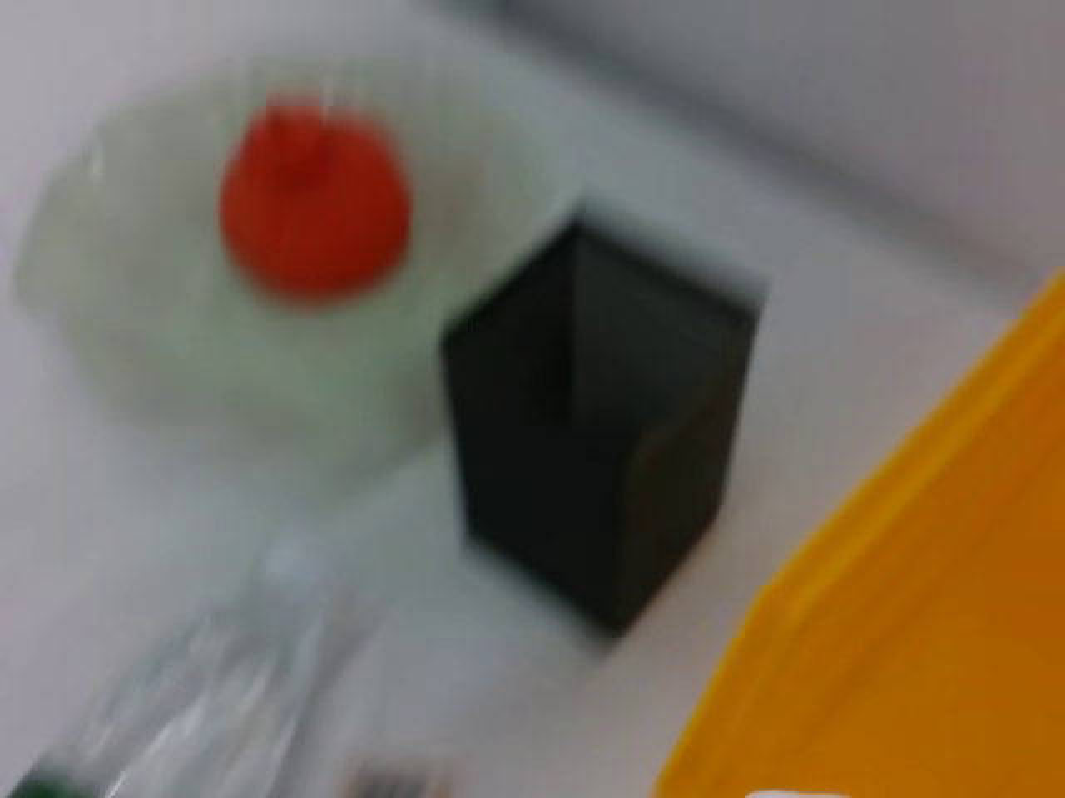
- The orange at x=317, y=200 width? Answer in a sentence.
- It measures about 8.2cm.
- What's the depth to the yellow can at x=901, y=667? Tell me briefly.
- Maybe 34.6cm.
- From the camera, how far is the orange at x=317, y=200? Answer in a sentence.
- I'd estimate 43.3cm.
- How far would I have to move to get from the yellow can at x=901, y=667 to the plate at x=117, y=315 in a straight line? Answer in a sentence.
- It's about 34.2cm.
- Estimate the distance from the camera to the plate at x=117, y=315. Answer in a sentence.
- The depth is 43.5cm.
